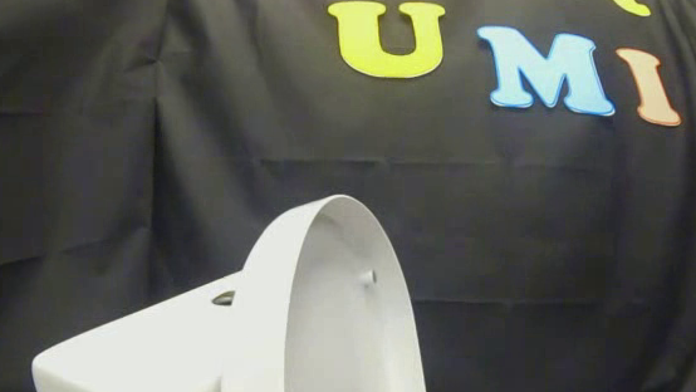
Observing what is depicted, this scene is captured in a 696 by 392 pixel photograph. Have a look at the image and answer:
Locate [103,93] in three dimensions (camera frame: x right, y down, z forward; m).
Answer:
(-0.599, -0.348, 0.881)

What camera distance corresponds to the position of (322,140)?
41.78 inches

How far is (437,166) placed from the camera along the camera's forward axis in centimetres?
103.2

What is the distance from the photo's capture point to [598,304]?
0.938 m

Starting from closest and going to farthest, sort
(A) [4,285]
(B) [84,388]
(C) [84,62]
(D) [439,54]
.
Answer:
(B) [84,388] < (A) [4,285] < (C) [84,62] < (D) [439,54]

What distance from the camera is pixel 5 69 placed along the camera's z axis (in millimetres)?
617

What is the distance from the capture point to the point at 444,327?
39.94 inches

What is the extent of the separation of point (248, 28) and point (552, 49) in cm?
86.7

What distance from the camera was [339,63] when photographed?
3.517 ft

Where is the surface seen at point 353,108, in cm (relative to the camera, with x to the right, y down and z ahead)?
(2.0, -27.1, 106.1)

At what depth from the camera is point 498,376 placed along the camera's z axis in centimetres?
97.2

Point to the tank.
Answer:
(132, 376)

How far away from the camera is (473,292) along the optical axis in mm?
1006

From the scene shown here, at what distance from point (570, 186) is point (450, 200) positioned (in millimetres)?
348

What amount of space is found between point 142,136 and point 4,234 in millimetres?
477

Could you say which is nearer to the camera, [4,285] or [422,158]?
[4,285]

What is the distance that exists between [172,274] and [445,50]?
105.0cm

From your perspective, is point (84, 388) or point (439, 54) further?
point (439, 54)
